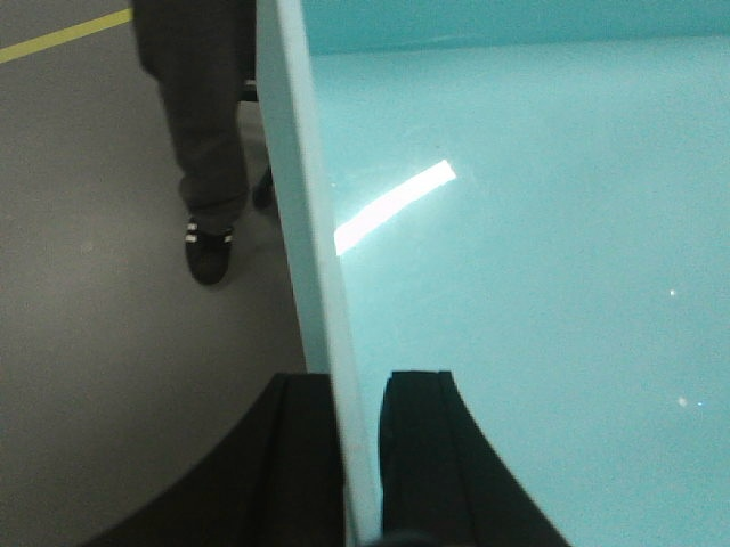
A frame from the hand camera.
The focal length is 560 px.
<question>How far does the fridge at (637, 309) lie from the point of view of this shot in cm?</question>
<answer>No fridge visible.</answer>
<question>Report the depth value at pixel (374, 394). Use cm.</question>
<answer>21.4 centimeters.</answer>
<question>Distance, the blue bin at (513, 252) to pixel (431, 316) in cm?</question>
<answer>4.0 centimeters.</answer>
<question>pixel (91, 280) or pixel (575, 325) nearer to camera</question>
<answer>Pixel (575, 325).</answer>
